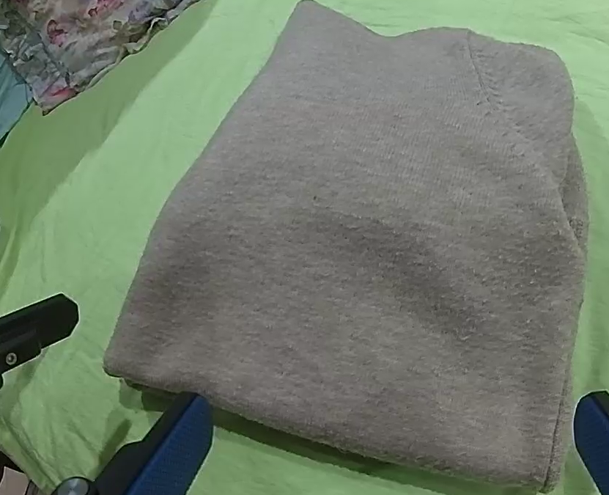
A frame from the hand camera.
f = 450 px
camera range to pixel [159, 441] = 93mm
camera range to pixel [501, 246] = 181mm
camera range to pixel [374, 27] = 392mm
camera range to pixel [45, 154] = 490mm
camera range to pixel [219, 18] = 518mm
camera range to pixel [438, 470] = 161mm
